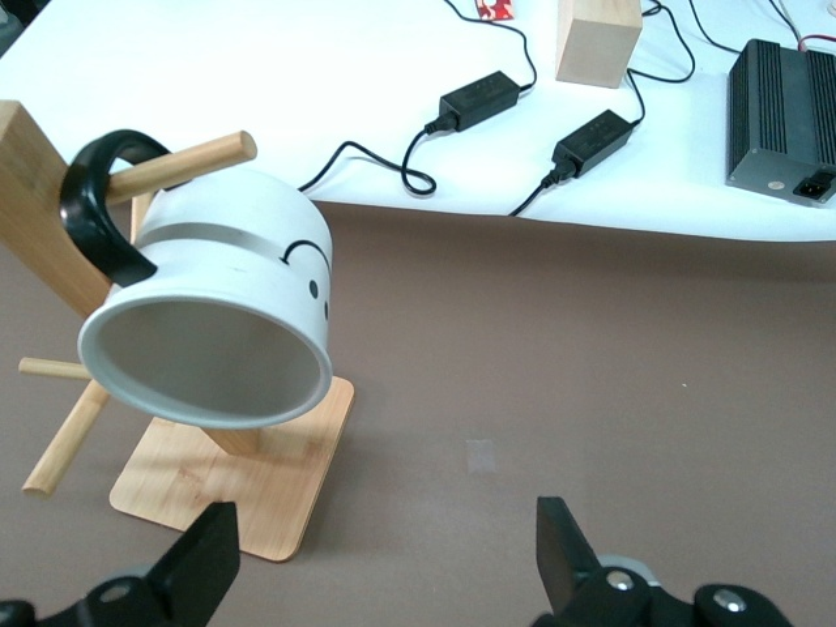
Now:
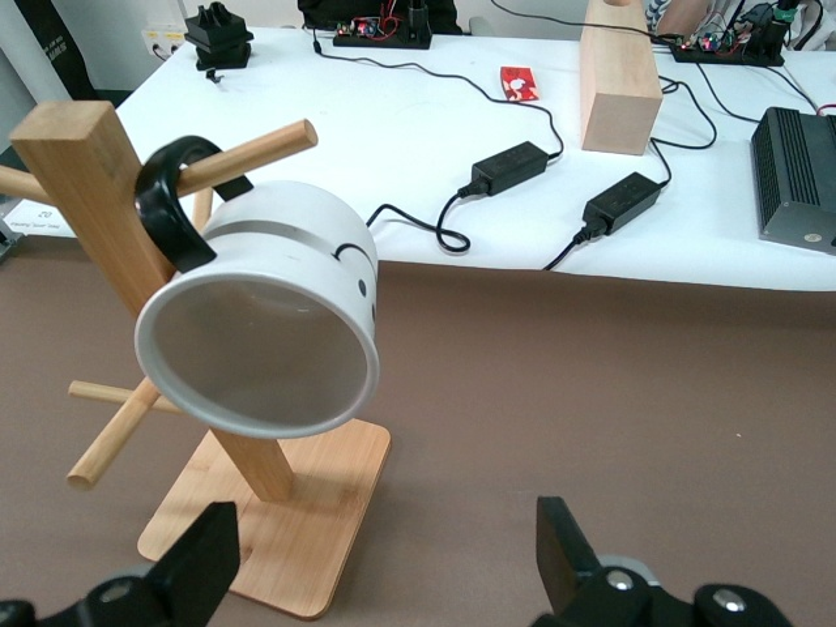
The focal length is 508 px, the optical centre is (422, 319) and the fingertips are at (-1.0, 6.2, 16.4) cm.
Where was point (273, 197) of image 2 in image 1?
[216, 191]
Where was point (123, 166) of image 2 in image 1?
[44, 172]
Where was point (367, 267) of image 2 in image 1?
[319, 262]
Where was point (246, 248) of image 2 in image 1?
[188, 260]
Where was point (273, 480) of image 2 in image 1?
[239, 438]
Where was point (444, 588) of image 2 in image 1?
[405, 531]
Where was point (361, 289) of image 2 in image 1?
[312, 291]
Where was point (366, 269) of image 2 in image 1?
[318, 266]
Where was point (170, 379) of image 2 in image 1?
[120, 381]
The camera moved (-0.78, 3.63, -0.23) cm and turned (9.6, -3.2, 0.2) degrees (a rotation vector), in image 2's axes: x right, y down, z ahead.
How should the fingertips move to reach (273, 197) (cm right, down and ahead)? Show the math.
Same point in image 1: (216, 191)
Lens distortion: small
With the camera's turn undone = (216, 191) rotated by (-9.6, 3.2, -0.2) degrees = (253, 281)
Disparity in y = 281 - 197 = 84 px
Pixels from centre = 281 - 319 = -38 px
Depth = (focal length * move down - pixels from centre * move ahead) / disparity = (508 * 3.63 - (-38) * (-0.23)) / 84 = (1844.04 - 8.74) / 84 = 1835.3 / 84 = 21.8 cm
Right of the camera = (x - centre x) * depth / focal length = (273 - 422) * 21.8 / 508 = -6.4 cm
Down from the camera = (y - centre y) * depth / focal length = (197 - 319) * 21.8 / 508 = -5.2 cm
From the fingertips = (right, down, depth) - fingertips = (-6.4, -5.2, 21.8) - (-1.0, 6.2, 16.4) = (-5.4, -11.4, 5.4) cm
If I closed now, would that point be between the fingertips? no
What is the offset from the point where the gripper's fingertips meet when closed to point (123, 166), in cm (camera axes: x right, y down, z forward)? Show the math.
Same point in image 1: (44, 172)
Lens distortion: small
With the camera's turn undone = (44, 172) rotated by (-9.6, 3.2, -0.2) degrees = (97, 266)
Disparity in y = 266 - 166 = 100 px
Pixels from centre = 266 - 319 = -53 px
Depth = (focal length * move down - pixels from centre * move ahead) / disparity = (508 * 3.63 - (-53) * (-0.23)) / 100 = (1844.04 - 12.19) / 100 = 1831.85 / 100 = 18.3 cm
Right of the camera ~ -10.9 cm
Down from the camera ~ -5.6 cm
From the fingertips = (right, down, depth) - fingertips = (-10.9, -5.6, 18.3) - (-1.0, 6.2, 16.4) = (-9.9, -11.8, 1.9) cm
If I closed now, would that point be between the fingertips? no
